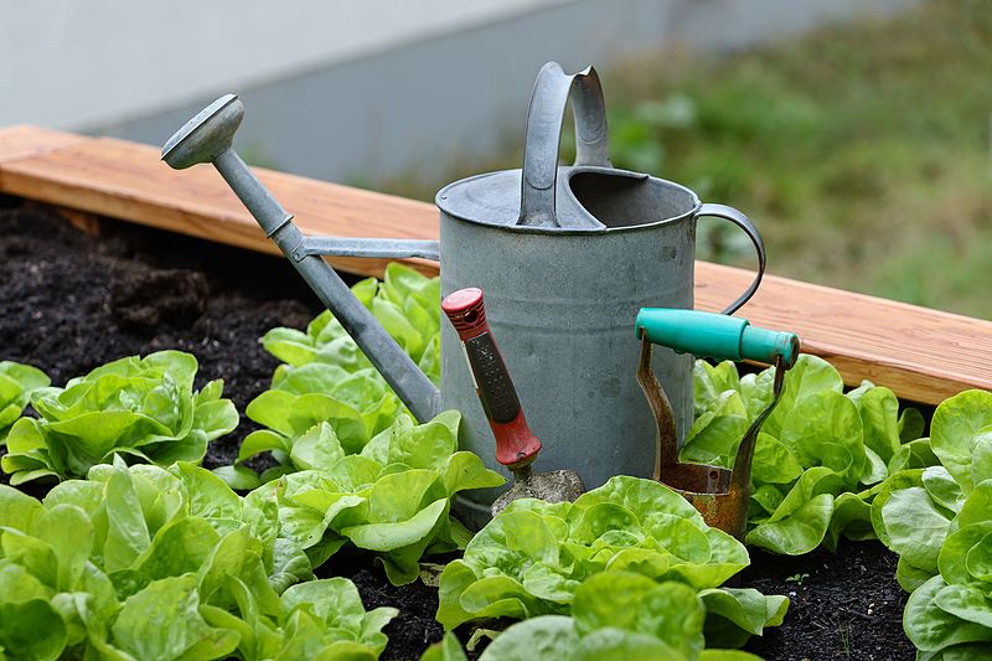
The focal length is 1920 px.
The curved metal handle seen at [552, 135] — depth?
Answer:
About 1.38 metres
Give me the depth of the green lettuce plant seen at [597, 546].
Answer:
About 1.34 metres
What depth would a depth sensor at the camera report for the galvanized watering can?
Answer:
About 1.42 metres
Relative to the camera, is the point at [695, 449] farther off than the point at [237, 323]? (yes/no)
Answer:
No
Find the real distance, not the image one, between the green lettuce plant seen at [597, 546] and the red plastic handle seen at [491, 378].
Answer:
About 0.14 metres
What's the depth to the red plastic handle seen at [491, 378]?
Answer:
About 1.38 metres
What's the camera's distance to the point at [872, 402]?
Answer:
About 1.57 metres
